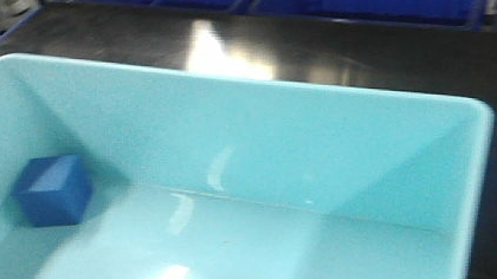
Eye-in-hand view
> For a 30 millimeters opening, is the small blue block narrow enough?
no
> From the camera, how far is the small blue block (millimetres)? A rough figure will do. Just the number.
390
